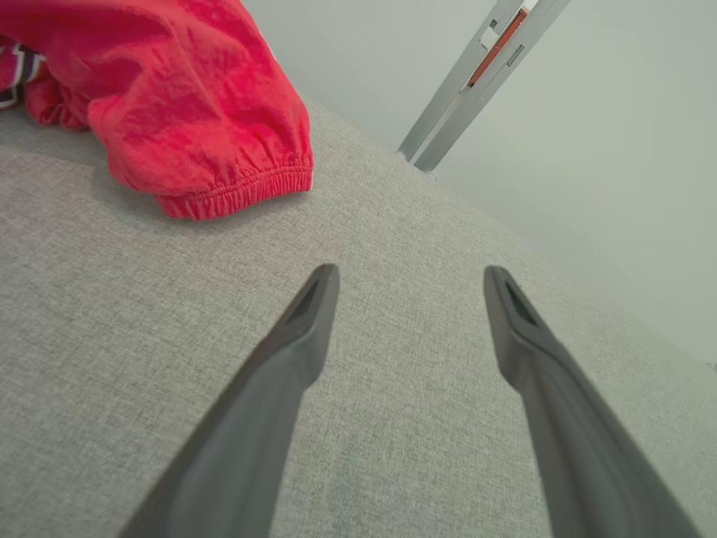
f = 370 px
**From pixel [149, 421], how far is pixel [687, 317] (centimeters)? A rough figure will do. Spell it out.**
One hundred nine centimetres

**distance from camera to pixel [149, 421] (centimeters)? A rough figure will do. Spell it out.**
Fifteen centimetres

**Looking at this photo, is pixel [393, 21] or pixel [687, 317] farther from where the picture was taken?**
Pixel [687, 317]

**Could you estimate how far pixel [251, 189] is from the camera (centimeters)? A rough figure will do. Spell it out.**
Twenty-one centimetres

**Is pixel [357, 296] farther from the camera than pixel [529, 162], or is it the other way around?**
Pixel [529, 162]

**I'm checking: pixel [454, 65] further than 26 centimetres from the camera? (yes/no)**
Yes

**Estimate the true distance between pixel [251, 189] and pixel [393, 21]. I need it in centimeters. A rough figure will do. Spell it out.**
Forty-eight centimetres

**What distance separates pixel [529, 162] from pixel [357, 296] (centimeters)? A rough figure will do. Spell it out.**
Fifty-six centimetres

